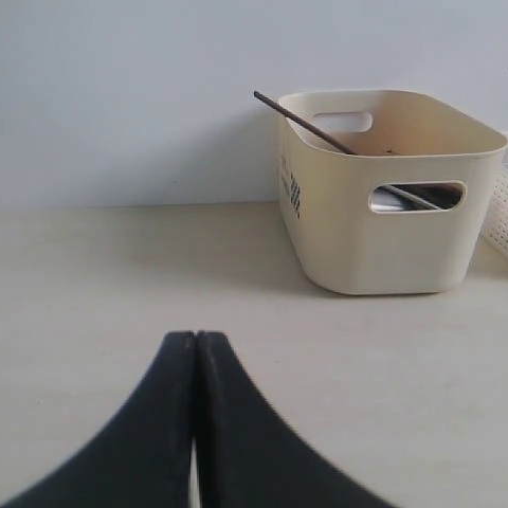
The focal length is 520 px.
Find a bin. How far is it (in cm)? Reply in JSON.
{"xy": [382, 227], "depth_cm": 46.0}
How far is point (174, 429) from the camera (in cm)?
7.7
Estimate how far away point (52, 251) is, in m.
0.603
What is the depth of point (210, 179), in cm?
69.0
